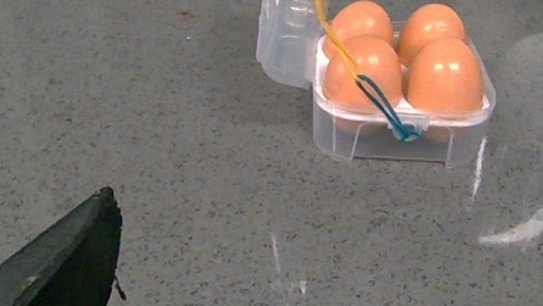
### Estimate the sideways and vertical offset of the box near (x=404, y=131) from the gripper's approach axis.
44 millimeters right, 97 millimeters down

